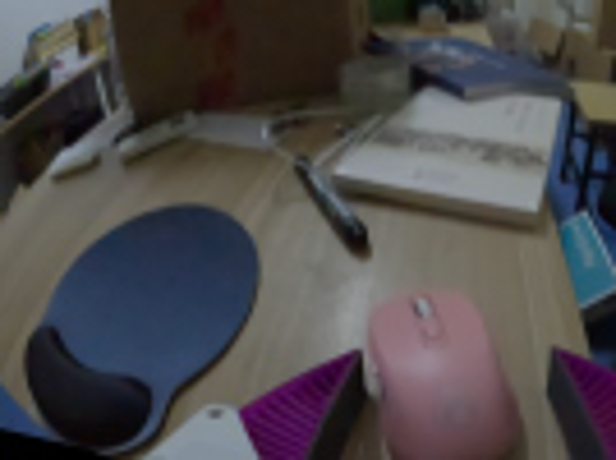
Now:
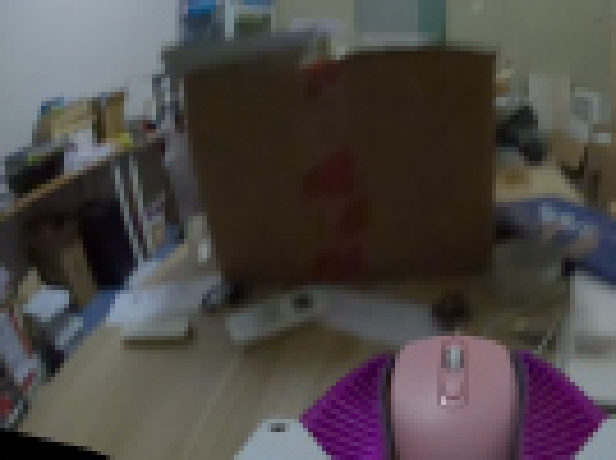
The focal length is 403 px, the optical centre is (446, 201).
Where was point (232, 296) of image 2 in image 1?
[134, 129]
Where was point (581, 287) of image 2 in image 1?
[424, 97]
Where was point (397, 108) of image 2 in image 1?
out of view
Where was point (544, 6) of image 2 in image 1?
out of view
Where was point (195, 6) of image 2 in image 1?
out of view
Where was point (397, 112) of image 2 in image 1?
out of view
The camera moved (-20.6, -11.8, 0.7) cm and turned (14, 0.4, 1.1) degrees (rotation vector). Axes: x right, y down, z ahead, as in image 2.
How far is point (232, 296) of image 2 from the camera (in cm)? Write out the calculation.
Match in image 1: (134, 129)
Lens distortion: too large to triangulate
Estimated depth ≈ 49.8 cm
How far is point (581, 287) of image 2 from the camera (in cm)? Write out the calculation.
Match in image 1: (424, 97)
Lens distortion: too large to triangulate
Estimated depth ≈ 49.2 cm
